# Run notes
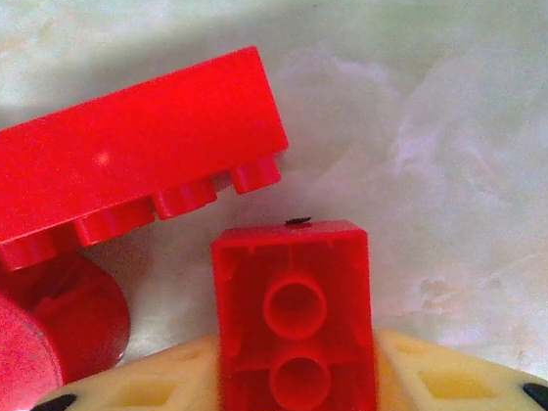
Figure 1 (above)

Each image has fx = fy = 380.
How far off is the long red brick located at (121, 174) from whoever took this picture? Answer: 0.069 meters.
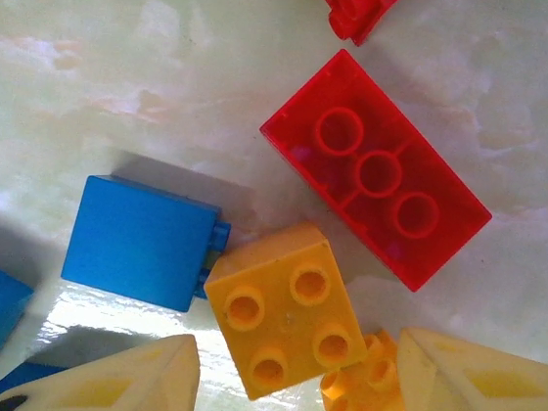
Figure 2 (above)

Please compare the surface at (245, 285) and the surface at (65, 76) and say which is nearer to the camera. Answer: The surface at (245, 285).
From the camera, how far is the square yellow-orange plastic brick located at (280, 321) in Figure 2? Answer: 0.091 meters.
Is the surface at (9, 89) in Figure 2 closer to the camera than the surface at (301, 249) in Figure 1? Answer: No.
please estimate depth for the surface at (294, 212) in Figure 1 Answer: 0.100 meters.
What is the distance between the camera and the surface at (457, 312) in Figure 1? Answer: 0.102 meters.
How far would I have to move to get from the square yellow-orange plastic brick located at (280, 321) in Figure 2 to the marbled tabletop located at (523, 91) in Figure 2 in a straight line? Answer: 0.112 meters.
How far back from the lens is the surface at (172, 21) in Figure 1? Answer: 0.096 meters.
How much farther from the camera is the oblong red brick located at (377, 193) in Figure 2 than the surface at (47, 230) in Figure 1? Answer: 0.031 meters.
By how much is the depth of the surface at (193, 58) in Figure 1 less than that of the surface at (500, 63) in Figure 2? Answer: 0.027 meters.
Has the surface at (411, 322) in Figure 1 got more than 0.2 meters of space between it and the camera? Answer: No.
